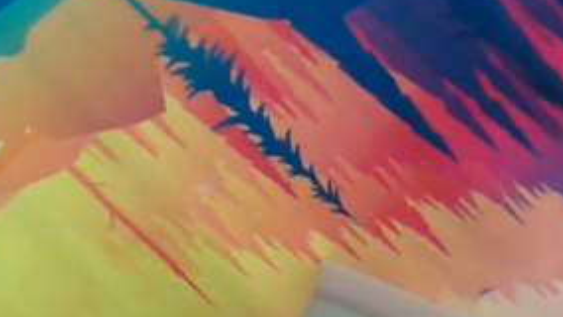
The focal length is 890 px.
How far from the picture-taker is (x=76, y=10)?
1.043 feet

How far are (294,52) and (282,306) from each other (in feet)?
0.298

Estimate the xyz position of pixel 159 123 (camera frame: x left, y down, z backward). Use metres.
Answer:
(0.043, -0.012, -0.320)

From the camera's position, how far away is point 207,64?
0.316 meters

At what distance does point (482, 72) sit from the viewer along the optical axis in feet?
1.010

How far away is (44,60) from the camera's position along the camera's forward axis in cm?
32.1

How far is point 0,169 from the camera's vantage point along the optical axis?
326 millimetres

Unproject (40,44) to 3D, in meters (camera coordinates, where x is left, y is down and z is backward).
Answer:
(0.083, -0.040, -0.320)

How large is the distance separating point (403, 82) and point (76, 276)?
0.444 ft

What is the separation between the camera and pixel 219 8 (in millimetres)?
314

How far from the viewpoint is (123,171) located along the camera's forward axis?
0.323 metres

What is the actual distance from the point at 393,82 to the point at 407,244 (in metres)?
0.058

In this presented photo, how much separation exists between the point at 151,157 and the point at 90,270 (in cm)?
4.6

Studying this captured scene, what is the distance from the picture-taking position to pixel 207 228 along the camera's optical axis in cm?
32.3

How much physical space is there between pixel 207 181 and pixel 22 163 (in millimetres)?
65

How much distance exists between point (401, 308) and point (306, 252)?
39 millimetres

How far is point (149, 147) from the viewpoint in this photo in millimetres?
321

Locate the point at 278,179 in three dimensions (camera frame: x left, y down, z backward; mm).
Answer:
(1, 7, -319)
